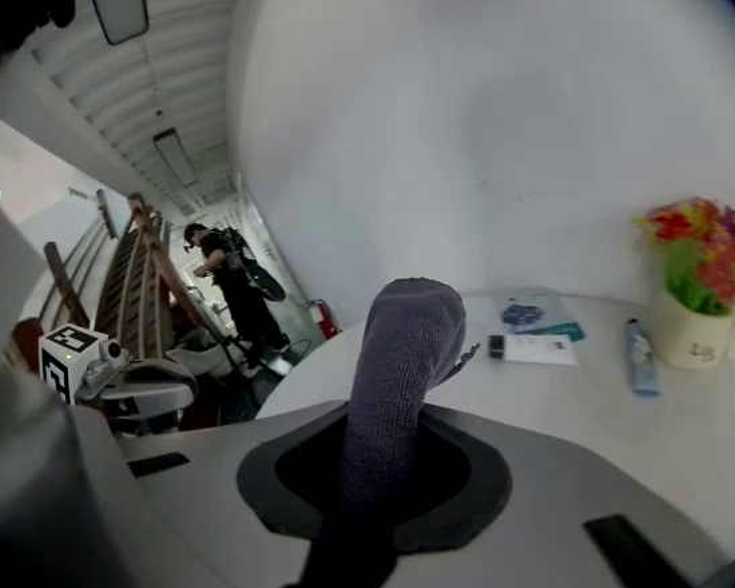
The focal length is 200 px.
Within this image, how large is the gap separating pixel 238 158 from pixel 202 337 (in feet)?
6.419

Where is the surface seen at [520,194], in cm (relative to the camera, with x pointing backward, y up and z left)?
(-27.2, 17.2, -25.5)

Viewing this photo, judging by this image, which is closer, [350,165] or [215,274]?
[350,165]

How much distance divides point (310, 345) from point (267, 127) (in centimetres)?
187.2

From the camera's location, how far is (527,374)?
0.203 meters

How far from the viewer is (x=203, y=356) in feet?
3.796

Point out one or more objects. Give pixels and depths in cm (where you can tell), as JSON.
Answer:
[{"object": "round white table", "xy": [696, 434]}, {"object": "blue tube", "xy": [638, 357]}, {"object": "blue-and-white booklet", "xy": [536, 317], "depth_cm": 26.6}, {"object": "person", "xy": [235, 287], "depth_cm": 176.0}, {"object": "dark grey cloth", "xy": [396, 394], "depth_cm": 7.7}]

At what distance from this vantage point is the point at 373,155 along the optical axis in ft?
1.603

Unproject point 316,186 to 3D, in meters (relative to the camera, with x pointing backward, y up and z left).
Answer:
(-0.839, 0.479, 0.231)

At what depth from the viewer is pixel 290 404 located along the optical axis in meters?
0.334

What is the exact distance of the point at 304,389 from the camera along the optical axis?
35.6 centimetres

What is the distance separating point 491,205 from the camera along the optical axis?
1.068ft

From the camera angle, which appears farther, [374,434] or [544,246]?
[544,246]

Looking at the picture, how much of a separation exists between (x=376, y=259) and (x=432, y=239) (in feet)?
0.981

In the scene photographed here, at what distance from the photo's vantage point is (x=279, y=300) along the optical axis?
197.1 centimetres

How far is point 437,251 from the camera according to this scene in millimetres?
496

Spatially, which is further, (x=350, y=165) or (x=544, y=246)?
(x=350, y=165)

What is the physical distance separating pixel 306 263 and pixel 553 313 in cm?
163.7
